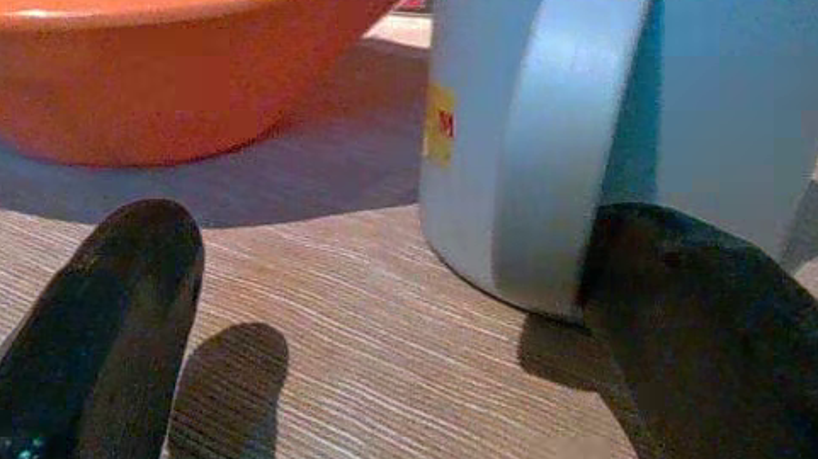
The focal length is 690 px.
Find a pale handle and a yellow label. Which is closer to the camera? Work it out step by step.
Pale handle: at (594, 12), depth ≈ 9.3 cm
Yellow label: at (437, 140), depth ≈ 13.5 cm
Comparison: 9.3 < 13.5
Closer to the camera: pale handle
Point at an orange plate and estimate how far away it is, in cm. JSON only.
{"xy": [128, 31], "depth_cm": 12.3}
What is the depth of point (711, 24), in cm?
9.4
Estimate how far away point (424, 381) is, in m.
0.117
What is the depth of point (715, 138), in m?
0.102
